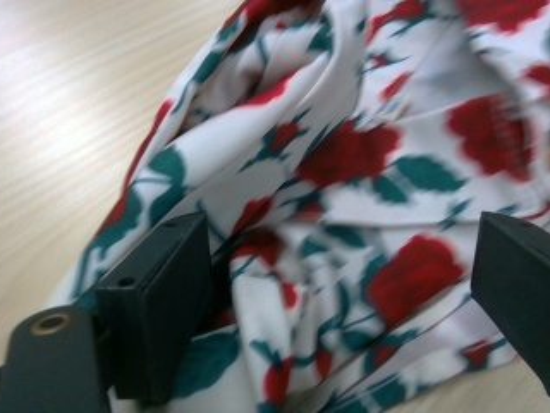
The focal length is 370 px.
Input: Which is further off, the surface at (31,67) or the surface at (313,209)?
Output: The more distant is the surface at (31,67).
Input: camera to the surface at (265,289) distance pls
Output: That's 8.6 centimetres.
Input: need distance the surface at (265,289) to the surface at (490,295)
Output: 5.3 centimetres or so.
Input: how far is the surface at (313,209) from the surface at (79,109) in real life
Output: It's about 14.5 centimetres.
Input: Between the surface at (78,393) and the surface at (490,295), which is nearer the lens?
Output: The surface at (78,393), by the look of it.
